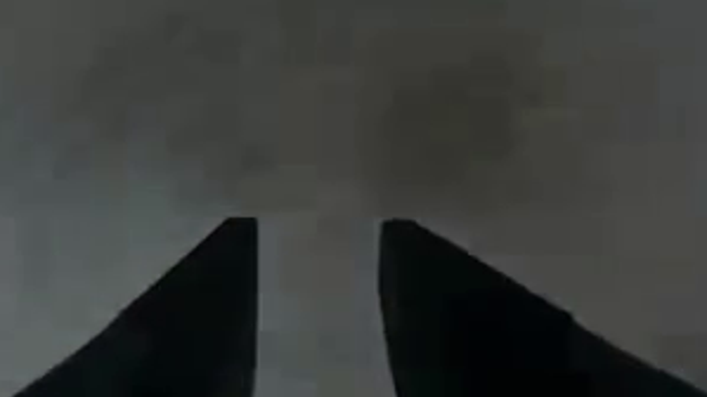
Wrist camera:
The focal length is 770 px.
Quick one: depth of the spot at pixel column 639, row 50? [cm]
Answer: About 11.7 cm
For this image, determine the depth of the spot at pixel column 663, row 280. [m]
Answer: About 0.132 m
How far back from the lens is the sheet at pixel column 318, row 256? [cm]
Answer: About 12.8 cm
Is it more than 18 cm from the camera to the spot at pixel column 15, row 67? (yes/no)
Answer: No
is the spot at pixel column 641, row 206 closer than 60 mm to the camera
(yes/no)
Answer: No
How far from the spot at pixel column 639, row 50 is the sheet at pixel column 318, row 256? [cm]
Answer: About 5.8 cm
